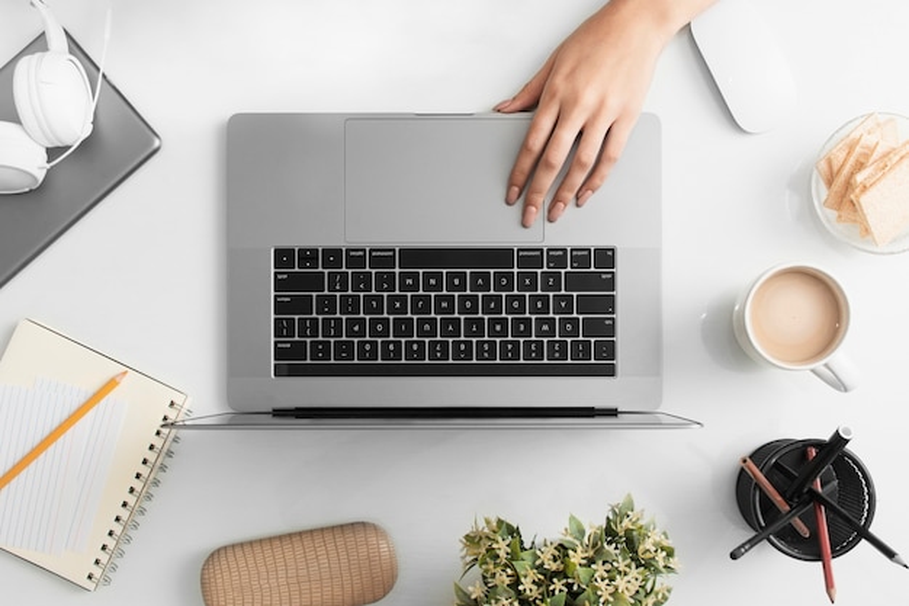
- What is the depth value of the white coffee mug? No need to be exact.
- About 75 cm.
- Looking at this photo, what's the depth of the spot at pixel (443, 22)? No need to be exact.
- The camera is 79 cm from the spot at pixel (443, 22).
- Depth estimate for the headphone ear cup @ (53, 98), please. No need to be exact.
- Roughly 73 cm from the viewpoint.
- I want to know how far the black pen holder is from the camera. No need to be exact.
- The camera is 75 cm from the black pen holder.
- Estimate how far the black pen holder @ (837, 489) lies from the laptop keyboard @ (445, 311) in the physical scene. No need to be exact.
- Around 33 cm, point to point.
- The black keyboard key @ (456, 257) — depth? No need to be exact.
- 76 cm, roughly.
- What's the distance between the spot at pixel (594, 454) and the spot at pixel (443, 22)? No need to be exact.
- Estimated: 37 cm.
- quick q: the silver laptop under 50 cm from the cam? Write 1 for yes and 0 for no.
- 0
